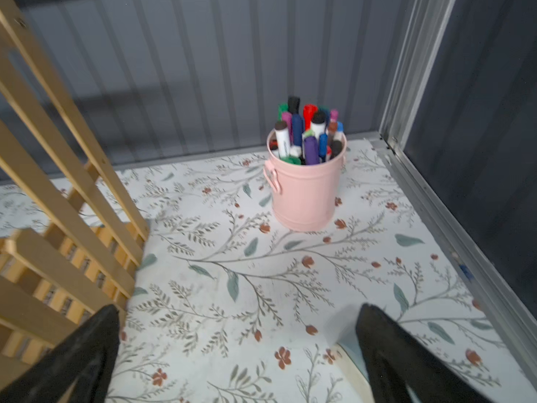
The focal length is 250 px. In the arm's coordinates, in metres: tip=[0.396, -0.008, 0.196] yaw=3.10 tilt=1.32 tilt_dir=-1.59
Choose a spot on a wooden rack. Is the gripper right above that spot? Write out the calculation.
Wooden rack: pixel (23, 286)
Going straight down, the gripper lands: below the image
Offset right in the image ≈ -0.173 m
Offset up in the image ≈ 0.051 m
Image right, in the arm's axes = (cos(yaw), sin(yaw)) = (cos(3.10), sin(3.10)) = (-0.999, 0.042)
Image up, in the arm's axes = (-sin(yaw), cos(yaw)) = (-0.042, -0.999)
Move = offset right · image right + offset up · image up = -0.173 · (-0.999, 0.042) + 0.051 · (-0.042, -0.999) = (0.171, -0.058) m
Goal = tip + move = (0.396, -0.008) + (0.171, -0.058) = (0.567, -0.066) m
Length of the move = √(0.171² + (-0.058)²) = 0.181 m
Lined up (within 0.02 m)? 0.181 ≥ 0.02, so no
